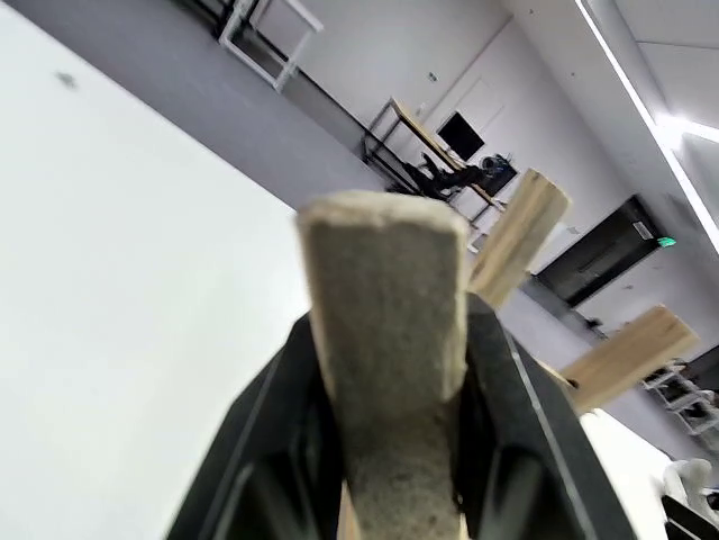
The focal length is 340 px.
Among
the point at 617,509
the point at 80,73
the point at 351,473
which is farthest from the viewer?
the point at 80,73

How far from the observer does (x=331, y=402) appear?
6.1 centimetres

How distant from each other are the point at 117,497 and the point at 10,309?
0.13m

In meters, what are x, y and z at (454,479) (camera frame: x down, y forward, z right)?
(0.038, 0.066, 0.017)

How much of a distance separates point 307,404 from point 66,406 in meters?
0.21

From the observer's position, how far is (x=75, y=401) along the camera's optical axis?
0.637ft

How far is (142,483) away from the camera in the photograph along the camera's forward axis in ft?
0.63

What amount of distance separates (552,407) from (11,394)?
25.1 cm

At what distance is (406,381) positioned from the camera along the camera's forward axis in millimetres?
58

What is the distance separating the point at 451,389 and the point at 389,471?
0.073ft

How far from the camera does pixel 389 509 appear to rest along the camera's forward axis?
71 mm

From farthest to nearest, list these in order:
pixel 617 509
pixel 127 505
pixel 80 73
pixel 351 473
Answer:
pixel 80 73
pixel 127 505
pixel 351 473
pixel 617 509

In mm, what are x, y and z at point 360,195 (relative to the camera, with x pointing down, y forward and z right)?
(-15, 55, -1)

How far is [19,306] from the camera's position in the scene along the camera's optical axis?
20.5 cm

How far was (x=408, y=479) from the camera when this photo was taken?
0.220 feet

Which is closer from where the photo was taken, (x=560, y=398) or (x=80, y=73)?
(x=560, y=398)

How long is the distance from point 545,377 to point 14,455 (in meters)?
0.24

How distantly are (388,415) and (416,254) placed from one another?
0.03 meters

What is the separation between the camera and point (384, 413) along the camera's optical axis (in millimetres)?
61

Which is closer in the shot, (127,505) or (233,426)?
(233,426)

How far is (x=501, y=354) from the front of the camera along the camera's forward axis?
62 mm

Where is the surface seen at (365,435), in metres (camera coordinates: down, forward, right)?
(0.028, 0.063, -0.001)
